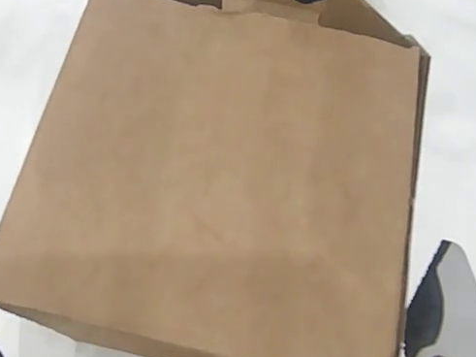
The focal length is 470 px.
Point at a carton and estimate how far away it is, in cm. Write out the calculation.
Position in the image: (217, 188)
Endpoints: (42, 117), (413, 208)
Size in the image = √((413 - 42)² + (208 - 117)²) = 382 px
Physical size ≈ 8.4 cm
Distance from the camera = focal length × physical size / size in the image = 470 × 8.4 / 382 = 10.3 cm
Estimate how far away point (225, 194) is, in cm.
9.9
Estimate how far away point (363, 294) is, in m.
0.094
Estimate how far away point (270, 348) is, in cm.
9.0
